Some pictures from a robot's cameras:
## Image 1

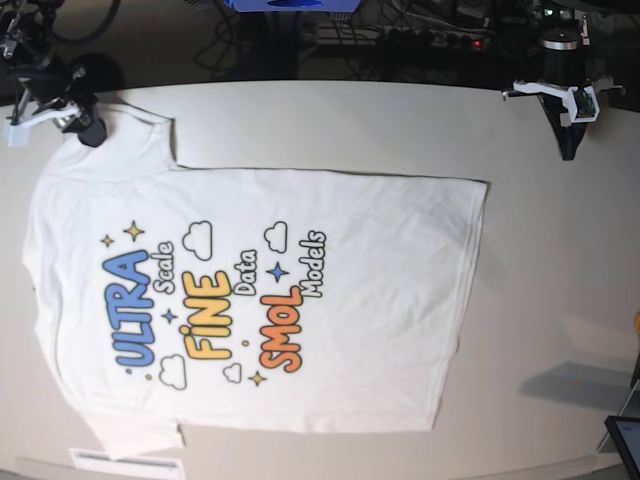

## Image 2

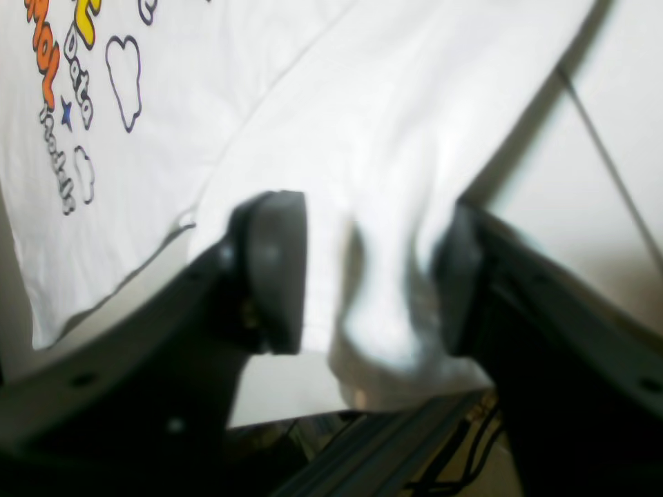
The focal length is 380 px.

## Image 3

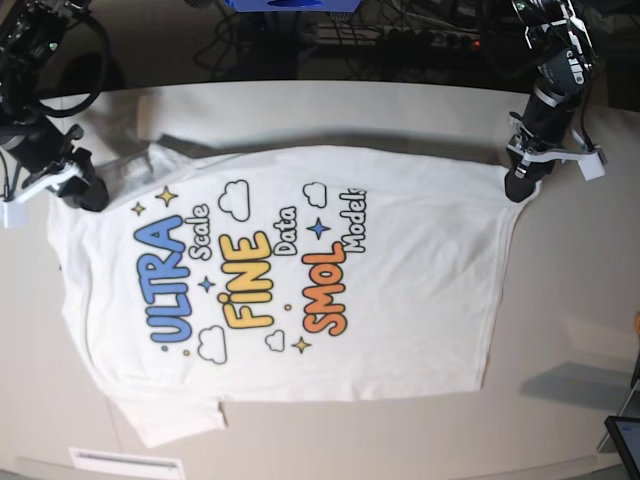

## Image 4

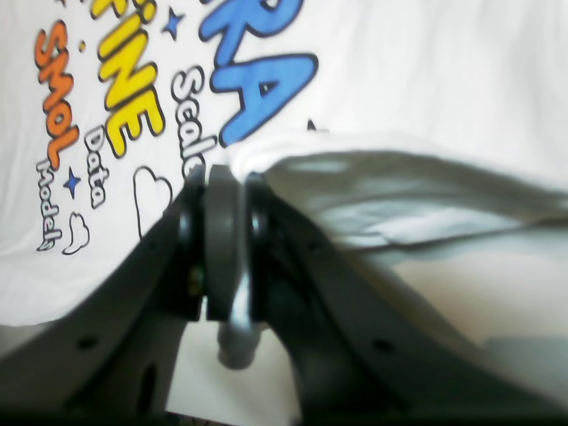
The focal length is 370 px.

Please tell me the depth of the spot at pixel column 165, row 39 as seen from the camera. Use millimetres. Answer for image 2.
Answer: ~211 mm
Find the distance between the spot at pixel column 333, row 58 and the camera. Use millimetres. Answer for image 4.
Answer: ~213 mm
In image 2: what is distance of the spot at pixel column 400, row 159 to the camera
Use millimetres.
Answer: ~107 mm
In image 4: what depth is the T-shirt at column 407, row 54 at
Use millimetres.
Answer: ~194 mm
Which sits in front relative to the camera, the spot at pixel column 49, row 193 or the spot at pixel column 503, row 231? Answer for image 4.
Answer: The spot at pixel column 503, row 231
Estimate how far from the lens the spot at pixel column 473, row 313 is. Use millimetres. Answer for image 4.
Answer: ~184 mm
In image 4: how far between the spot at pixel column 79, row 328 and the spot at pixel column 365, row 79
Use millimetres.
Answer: ~189 mm
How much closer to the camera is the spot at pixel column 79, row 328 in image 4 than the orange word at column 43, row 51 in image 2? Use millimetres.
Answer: 290 mm
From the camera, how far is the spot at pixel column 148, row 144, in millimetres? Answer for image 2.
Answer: ~245 mm
